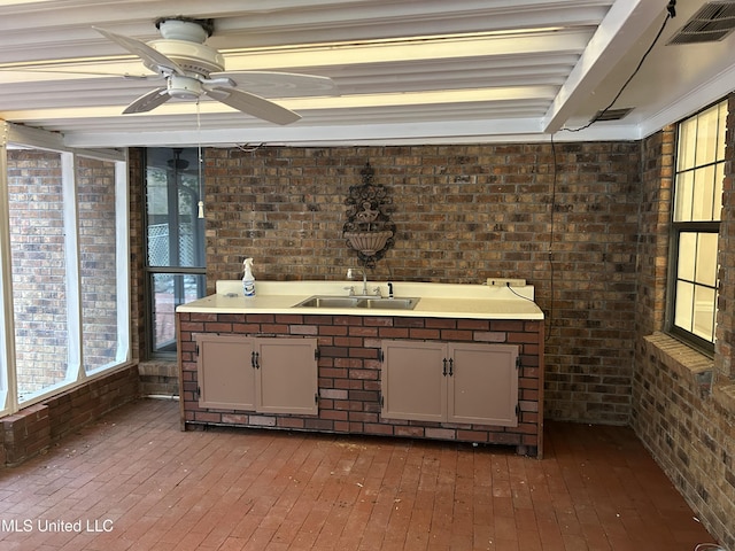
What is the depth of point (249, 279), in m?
4.387
